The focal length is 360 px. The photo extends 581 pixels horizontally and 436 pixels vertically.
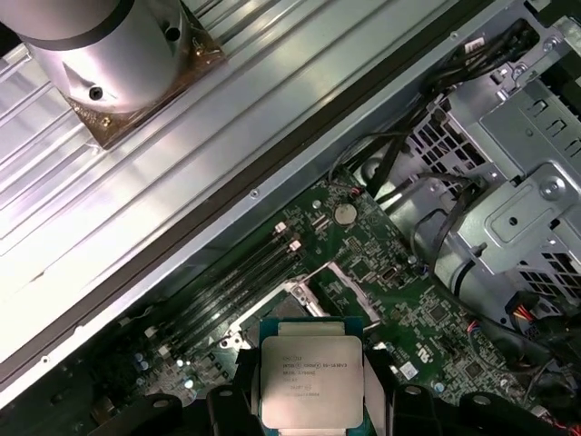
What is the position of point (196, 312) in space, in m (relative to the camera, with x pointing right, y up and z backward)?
(-0.086, -0.083, -0.329)

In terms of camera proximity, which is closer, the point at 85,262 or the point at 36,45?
the point at 36,45

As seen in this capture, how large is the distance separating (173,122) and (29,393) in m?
0.26

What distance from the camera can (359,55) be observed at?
369 mm

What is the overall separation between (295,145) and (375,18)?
268 mm

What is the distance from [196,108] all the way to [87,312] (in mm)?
250

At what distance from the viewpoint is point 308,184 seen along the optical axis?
33.1 cm

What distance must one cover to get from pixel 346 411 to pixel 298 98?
30.3 centimetres

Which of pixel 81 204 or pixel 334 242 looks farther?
pixel 81 204

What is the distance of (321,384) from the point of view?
144 millimetres

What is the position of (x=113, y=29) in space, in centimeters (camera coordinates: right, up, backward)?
(-13.8, 15.0, -27.7)

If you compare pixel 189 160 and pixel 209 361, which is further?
pixel 189 160

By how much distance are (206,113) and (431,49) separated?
24.3 cm

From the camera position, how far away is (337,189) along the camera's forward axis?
1.105ft

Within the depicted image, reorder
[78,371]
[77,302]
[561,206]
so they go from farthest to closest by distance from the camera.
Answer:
1. [78,371]
2. [561,206]
3. [77,302]

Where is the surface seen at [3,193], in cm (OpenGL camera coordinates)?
(-29.5, 3.0, -36.4)

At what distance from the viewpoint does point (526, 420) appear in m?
0.09

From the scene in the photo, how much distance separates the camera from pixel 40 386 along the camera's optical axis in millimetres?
234

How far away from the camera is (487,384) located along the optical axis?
318mm

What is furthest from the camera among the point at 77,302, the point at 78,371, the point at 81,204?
the point at 81,204

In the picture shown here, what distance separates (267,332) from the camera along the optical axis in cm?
14.8

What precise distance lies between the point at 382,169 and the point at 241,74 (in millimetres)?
176

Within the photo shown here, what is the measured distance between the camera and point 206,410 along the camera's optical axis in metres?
0.10
